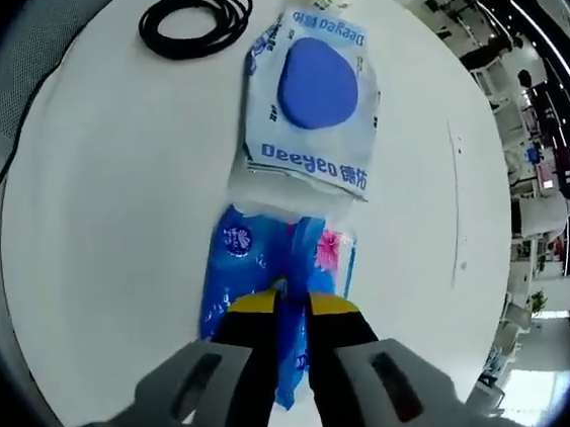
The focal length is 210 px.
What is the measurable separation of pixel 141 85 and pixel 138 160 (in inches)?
2.62

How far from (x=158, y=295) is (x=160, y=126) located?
0.118 m

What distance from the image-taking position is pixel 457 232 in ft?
0.806

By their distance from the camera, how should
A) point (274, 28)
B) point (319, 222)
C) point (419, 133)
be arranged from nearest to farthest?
point (319, 222) → point (274, 28) → point (419, 133)

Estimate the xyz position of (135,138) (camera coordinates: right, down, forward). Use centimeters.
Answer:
(-10.9, -5.2, 11.9)

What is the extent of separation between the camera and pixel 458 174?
0.263 meters

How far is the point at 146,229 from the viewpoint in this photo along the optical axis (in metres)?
0.120

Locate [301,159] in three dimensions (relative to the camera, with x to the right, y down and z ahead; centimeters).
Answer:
(1.1, -3.7, 14.4)

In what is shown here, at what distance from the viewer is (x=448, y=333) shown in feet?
0.761

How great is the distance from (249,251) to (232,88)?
0.414 ft

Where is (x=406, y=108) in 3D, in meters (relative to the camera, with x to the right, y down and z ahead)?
(0.160, -0.136, 0.225)

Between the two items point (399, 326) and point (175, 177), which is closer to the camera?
point (175, 177)

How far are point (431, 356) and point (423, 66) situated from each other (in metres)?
0.517

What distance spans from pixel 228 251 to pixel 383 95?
0.239m

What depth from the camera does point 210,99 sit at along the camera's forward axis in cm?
14.1

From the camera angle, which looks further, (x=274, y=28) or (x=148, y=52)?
(x=274, y=28)

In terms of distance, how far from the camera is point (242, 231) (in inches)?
5.15

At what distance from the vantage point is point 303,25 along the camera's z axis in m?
0.168

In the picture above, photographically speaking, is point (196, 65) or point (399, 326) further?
point (399, 326)

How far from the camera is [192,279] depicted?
129 mm

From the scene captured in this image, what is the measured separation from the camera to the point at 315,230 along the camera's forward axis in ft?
0.362

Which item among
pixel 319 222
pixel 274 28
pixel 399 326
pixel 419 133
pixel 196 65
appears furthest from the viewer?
pixel 419 133

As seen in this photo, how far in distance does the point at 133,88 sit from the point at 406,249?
0.976ft
